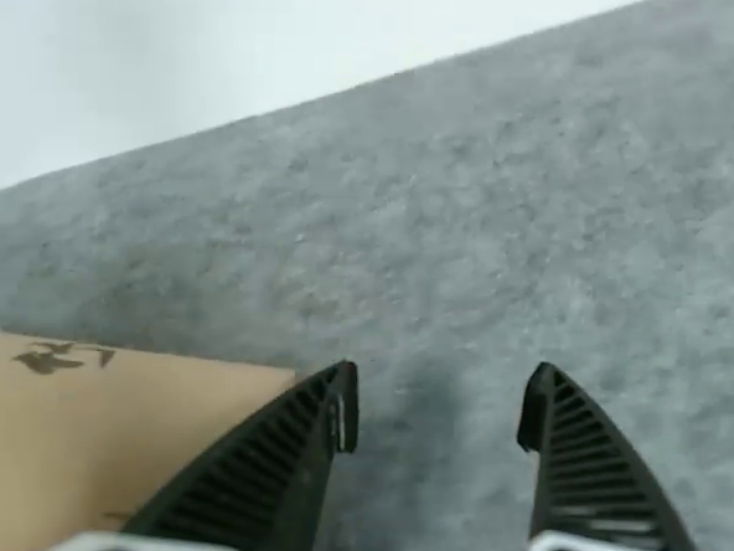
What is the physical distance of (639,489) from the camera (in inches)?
3.38

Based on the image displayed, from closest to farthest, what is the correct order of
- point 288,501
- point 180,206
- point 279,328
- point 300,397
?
point 288,501
point 300,397
point 279,328
point 180,206

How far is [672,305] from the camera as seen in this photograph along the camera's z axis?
0.523 ft

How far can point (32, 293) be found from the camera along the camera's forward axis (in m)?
0.210

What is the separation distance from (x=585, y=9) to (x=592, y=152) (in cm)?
6.8

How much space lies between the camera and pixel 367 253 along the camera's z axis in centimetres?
18.9

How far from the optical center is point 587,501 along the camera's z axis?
0.084 metres

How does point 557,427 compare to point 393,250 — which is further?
point 393,250

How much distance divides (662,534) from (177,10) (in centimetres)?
19.4

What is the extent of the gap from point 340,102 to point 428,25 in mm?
44

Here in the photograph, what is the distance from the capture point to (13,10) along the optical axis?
0.575 ft

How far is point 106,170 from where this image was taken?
23.3cm

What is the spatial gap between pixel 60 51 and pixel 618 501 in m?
0.206

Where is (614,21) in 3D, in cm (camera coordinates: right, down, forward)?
(9.6, -9.8, 21.4)

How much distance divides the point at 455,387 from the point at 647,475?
0.250 feet

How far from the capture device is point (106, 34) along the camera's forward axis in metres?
0.188

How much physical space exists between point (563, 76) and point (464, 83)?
3.7cm

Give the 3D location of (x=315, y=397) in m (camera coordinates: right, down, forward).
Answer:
(-0.011, 0.025, 0.115)

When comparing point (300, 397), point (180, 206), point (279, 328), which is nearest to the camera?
point (300, 397)

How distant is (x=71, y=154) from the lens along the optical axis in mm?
226

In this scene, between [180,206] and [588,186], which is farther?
[180,206]

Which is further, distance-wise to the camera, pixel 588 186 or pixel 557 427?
pixel 588 186

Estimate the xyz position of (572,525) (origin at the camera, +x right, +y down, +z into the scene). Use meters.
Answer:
(0.029, 0.036, 0.080)
